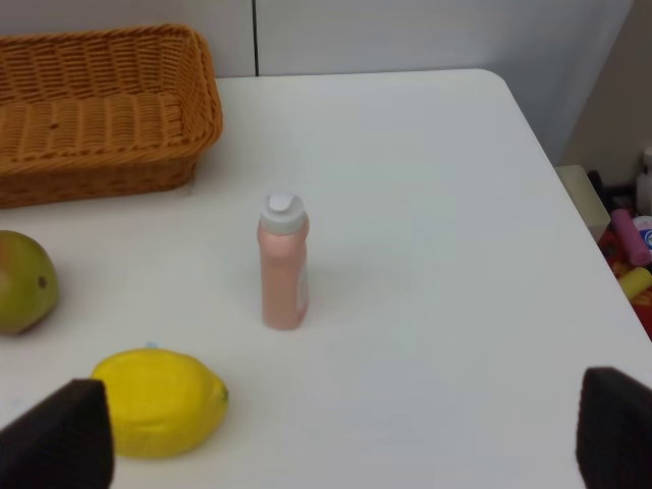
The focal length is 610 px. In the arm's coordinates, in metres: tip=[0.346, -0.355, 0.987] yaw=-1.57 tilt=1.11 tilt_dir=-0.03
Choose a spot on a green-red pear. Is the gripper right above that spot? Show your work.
Green-red pear: at (22, 280)
Where the gripper would land: below the picture
Gap right in the picture ≈ -0.192 m
Gap up in the picture ≈ 0.198 m
Picture right, in the arm's axes = (cos(yaw), sin(yaw)) = (cos(-1.57), sin(-1.57)) = (0.001, -1.000)
Picture up, in the arm's axes = (-sin(yaw), cos(yaw)) = (1.000, 0.001)
Move = gap right · picture right + gap up · picture up = -0.192 · (0.001, -1.000) + 0.198 · (1.000, 0.001) = (0.198, 0.192) m
Target = tip + move = (0.346, -0.355) + (0.198, 0.192) = (0.544, -0.163) m
Length of the move = √(0.198² + 0.192²) = 0.276 m
Lined up (within 0.02 m)? 0.276 ≥ 0.02, so no
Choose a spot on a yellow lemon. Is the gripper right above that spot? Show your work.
Yellow lemon: at (164, 400)
Where the gripper would land: below the picture
Gap right in the picture ≈ -0.084 m
Gap up in the picture ≈ 0.109 m
Picture right, in the arm's axes = (cos(yaw), sin(yaw)) = (cos(-1.57), sin(-1.57)) = (0.001, -1.000)
Picture up, in the arm's axes = (-sin(yaw), cos(yaw)) = (1.000, 0.001)
Move = gap right · picture right + gap up · picture up = -0.084 · (0.001, -1.000) + 0.109 · (1.000, 0.001) = (0.109, 0.084) m
Target = tip + move = (0.346, -0.355) + (0.109, 0.084) = (0.455, -0.271) m
Length of the move = √(0.109² + 0.084²) = 0.138 m
Lined up (within 0.02 m)? 0.138 ≥ 0.02, so no
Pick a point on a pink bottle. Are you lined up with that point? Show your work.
Pink bottle: at (283, 263)
Where the gripper would land: below the picture
Gap right in the picture ≈ -0.021 m
Gap up in the picture ≈ 0.205 m
Picture right, in the arm's axes = (cos(yaw), sin(yaw)) = (cos(-1.57), sin(-1.57)) = (0.001, -1.000)
Picture up, in the arm's axes = (-sin(yaw), cos(yaw)) = (1.000, 0.001)
Move = gap right · picture right + gap up · picture up = -0.021 · (0.001, -1.000) + 0.205 · (1.000, 0.001) = (0.205, 0.021) m
Target = tip + move = (0.346, -0.355) + (0.205, 0.021) = (0.551, -0.334) m
Length of the move = √(0.205² + 0.021²) = 0.206 m
Lined up (within 0.02 m)? 0.206 ≥ 0.02, so no
